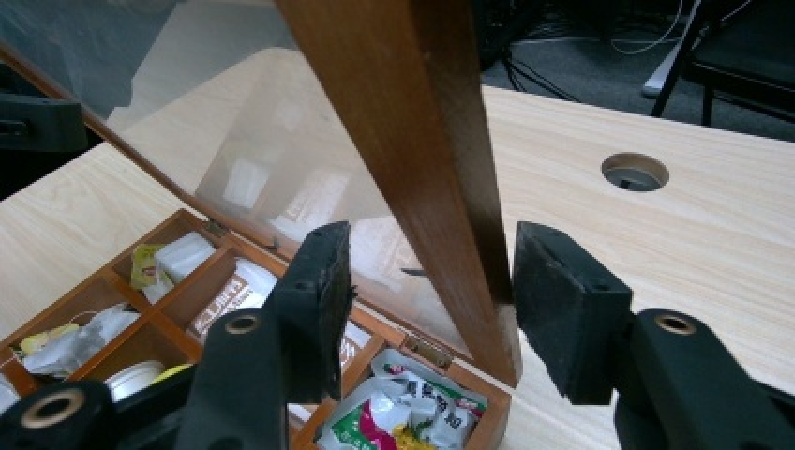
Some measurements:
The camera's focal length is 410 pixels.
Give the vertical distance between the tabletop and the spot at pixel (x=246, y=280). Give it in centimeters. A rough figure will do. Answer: Its height is 4 cm.
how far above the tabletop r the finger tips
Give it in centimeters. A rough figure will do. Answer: The tips are 15 cm up.
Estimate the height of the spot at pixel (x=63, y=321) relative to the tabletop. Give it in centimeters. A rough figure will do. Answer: It's 4 cm up.
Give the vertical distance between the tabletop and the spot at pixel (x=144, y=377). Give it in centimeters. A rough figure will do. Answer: Its height is 4 cm.
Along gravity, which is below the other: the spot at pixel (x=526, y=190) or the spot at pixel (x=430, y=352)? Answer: The spot at pixel (x=526, y=190) is lower.
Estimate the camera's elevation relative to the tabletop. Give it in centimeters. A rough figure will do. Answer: It's 24 cm up.
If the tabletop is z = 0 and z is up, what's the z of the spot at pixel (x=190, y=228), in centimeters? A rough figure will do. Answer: Its height is 5 cm.
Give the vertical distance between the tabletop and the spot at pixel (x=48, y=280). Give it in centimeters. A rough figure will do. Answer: Its height is 0 cm.
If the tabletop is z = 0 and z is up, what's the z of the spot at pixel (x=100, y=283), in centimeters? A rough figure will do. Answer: It's 5 cm up.
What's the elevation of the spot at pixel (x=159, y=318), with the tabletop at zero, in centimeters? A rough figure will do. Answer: It's 5 cm up.
